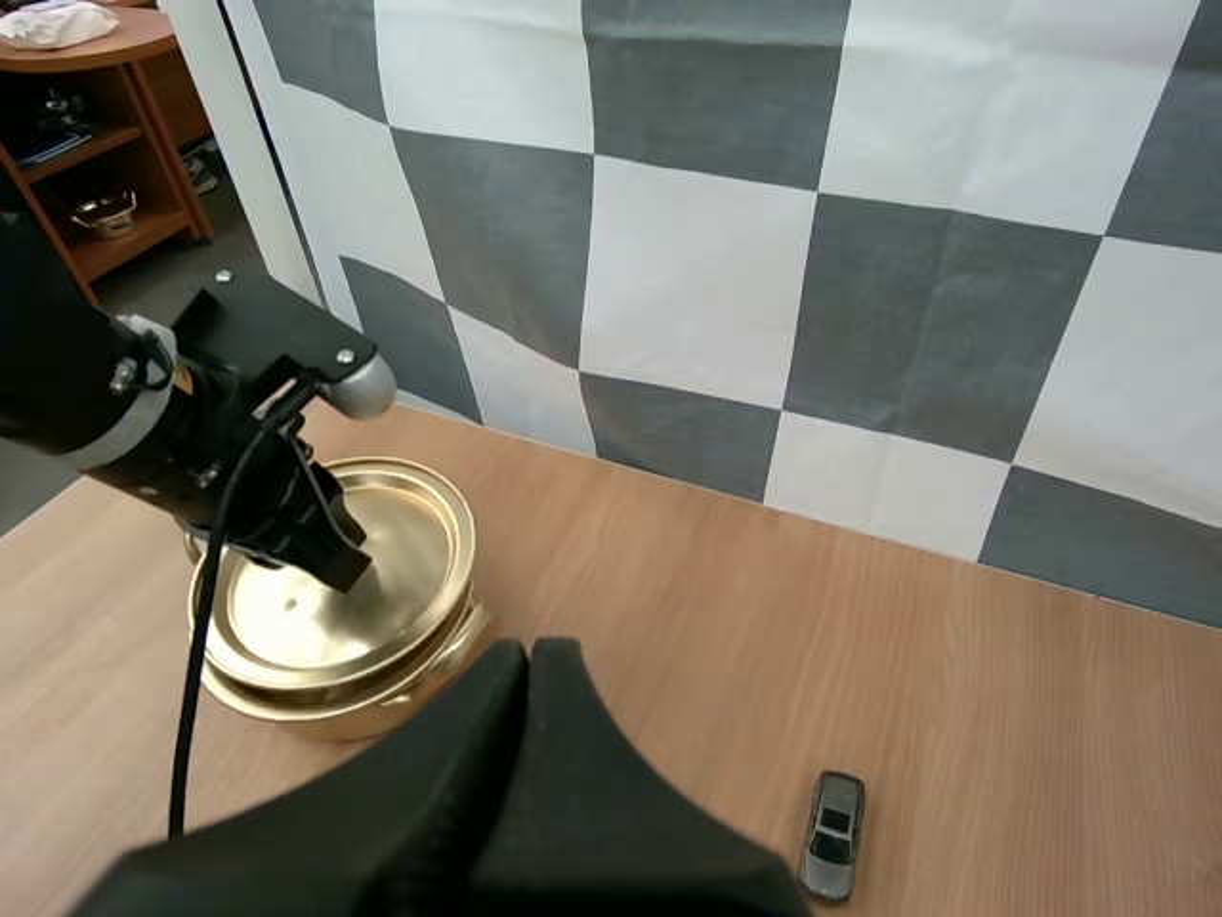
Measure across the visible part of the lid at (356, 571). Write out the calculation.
Physical span ≈ 16.8 cm
Edges: (229, 677), (455, 489)
Span in pixels = sqrt((455 - 229)^2 + (677 - 489)^2) = 294 px
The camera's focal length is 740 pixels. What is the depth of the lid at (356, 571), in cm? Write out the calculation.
Distance from the camera = focal length * physical span / span in pixels = 740 * 16.8 / 294 = 42.3 cm
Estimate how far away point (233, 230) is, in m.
2.546
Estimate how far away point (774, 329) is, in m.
0.510
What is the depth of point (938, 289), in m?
0.448
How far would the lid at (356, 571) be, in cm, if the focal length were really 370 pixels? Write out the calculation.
Distance from the camera = focal length * physical span / span in pixels = 370 * 16.8 / 294 = 21.1 cm
